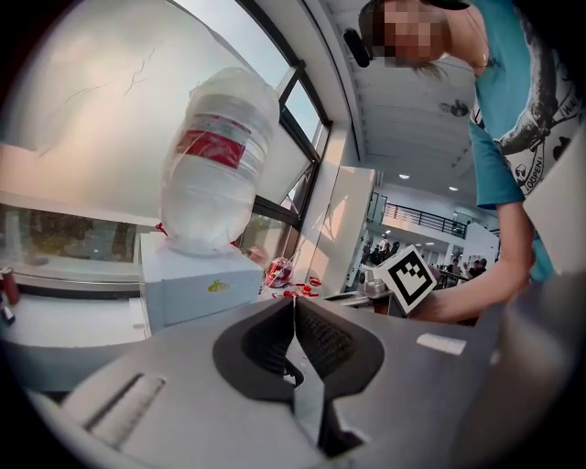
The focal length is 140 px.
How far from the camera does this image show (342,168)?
1.49 meters

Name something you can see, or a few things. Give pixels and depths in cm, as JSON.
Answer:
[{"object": "dispenser", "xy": [198, 283], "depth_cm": 22.3}]

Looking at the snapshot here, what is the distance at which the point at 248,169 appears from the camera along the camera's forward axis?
0.965ft

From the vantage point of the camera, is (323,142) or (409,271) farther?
(323,142)

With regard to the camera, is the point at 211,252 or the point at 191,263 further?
the point at 211,252

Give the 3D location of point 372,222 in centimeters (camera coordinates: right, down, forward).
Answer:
(113.5, -13.9, 188.9)

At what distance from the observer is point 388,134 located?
1.69 m

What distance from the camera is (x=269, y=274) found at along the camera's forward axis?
1260mm

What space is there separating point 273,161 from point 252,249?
0.94 m

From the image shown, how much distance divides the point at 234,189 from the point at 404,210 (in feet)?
25.57

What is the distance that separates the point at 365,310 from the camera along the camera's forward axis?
15.2cm

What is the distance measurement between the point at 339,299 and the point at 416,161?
314.4 cm

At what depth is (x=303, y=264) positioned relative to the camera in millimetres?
1578

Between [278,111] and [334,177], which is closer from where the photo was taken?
[278,111]

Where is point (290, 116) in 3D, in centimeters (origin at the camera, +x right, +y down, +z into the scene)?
(-3.9, -99.4, 99.6)

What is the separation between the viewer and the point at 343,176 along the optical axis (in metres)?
1.47

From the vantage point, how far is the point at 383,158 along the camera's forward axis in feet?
7.63

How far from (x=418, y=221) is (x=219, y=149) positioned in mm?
7973
